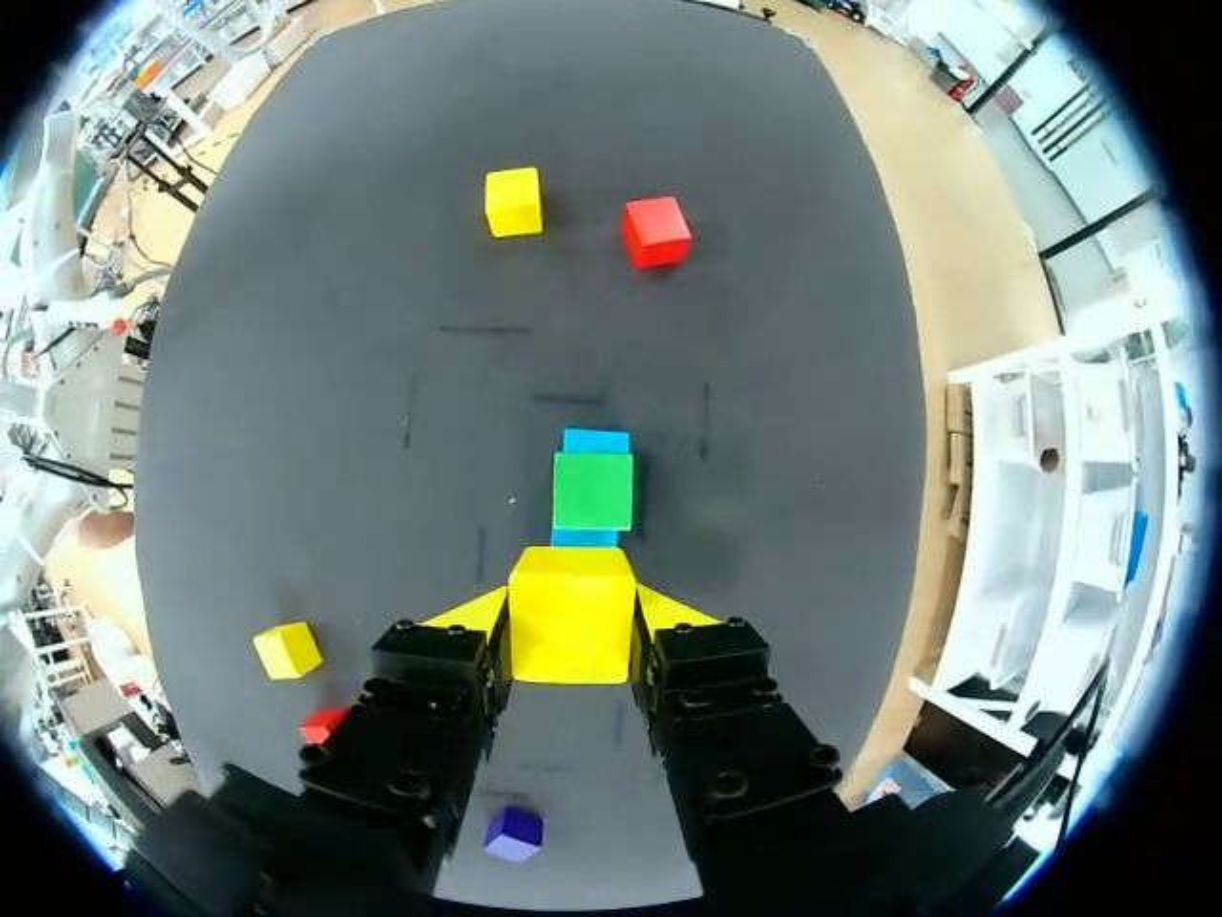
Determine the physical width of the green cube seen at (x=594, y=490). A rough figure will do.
3 cm.
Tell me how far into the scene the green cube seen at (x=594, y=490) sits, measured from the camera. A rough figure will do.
15 cm.
